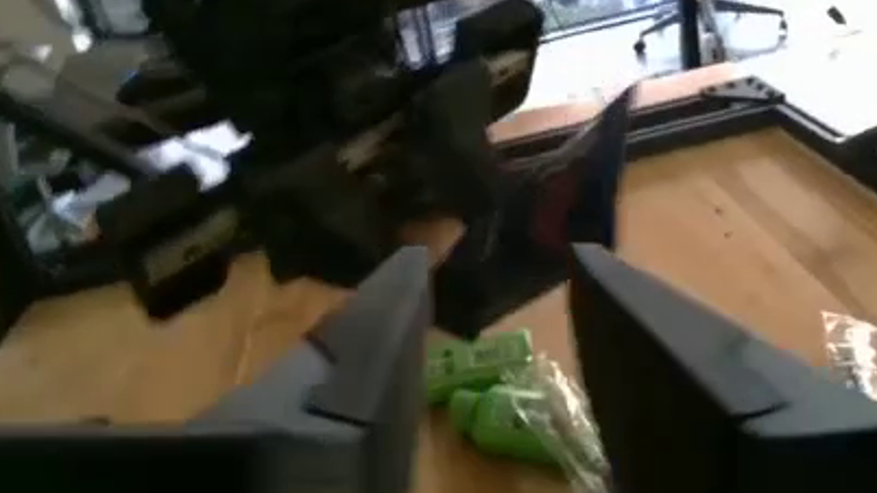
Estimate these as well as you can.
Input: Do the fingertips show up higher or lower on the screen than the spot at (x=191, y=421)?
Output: Higher.
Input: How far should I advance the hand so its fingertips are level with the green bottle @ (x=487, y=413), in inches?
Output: 8 in.
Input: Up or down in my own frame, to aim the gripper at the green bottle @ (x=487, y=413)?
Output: Down.
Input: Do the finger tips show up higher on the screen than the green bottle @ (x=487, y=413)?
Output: Yes.
